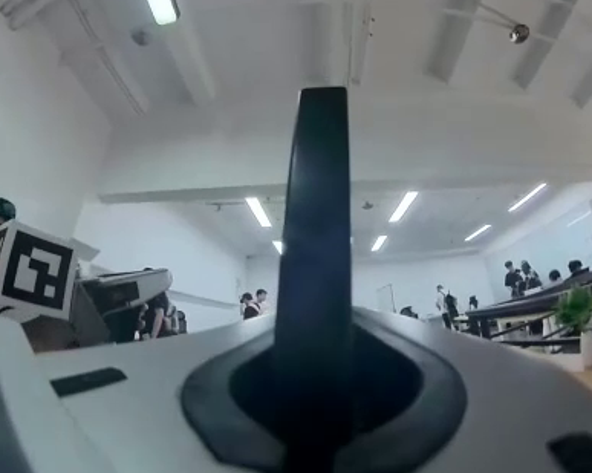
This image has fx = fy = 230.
- the point at (143, 189) depth estimate: 2.03 m
- range to the point at (216, 20): 1.57 m
- depth of the point at (179, 31): 1.46 m
- depth to the point at (387, 161): 1.84 m
- the point at (481, 49) range from camera: 1.59 m
- the point at (213, 138) depth (from camera): 2.12 m
- point-to-point distance the point at (481, 49)–the point at (473, 101): 0.65 m
